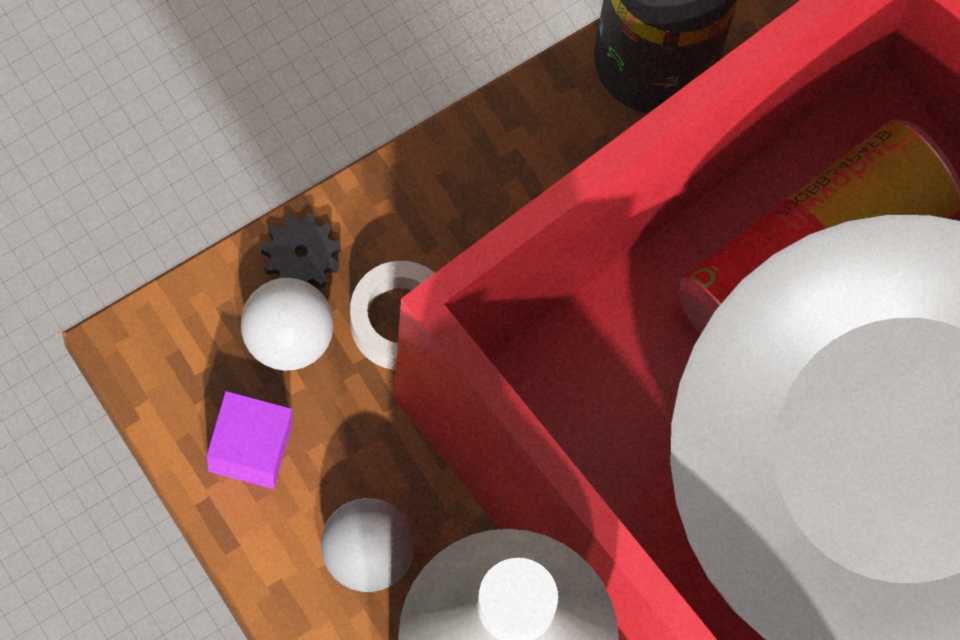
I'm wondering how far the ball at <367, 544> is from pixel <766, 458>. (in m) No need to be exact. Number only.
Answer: 0.2
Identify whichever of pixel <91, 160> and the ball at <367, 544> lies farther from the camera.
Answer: pixel <91, 160>
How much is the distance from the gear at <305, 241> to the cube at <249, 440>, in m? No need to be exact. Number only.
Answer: 0.1
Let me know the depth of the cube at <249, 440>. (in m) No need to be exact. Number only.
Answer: 1.8
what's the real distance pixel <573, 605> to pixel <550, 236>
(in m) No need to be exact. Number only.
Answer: 0.2
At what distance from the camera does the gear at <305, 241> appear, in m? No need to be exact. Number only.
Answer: 1.9
